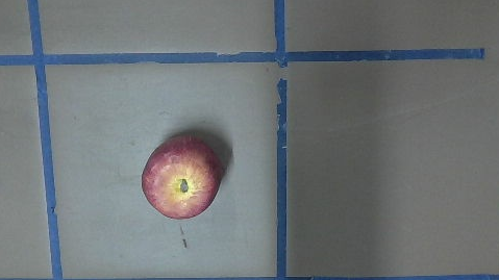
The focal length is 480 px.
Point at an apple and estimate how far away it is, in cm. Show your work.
Location: (182, 171)
Opposite edges: (153, 206), (210, 148)
Span in the image = √((210 - 153)² + (206 - 148)²) = 81 px
Physical span ≈ 7.4 cm
Distance = focal length · physical span / span in the image = 480 · 7.4 / 81 = 43.9 cm
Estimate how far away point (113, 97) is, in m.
0.484
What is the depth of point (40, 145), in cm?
49.4
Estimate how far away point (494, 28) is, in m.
0.468
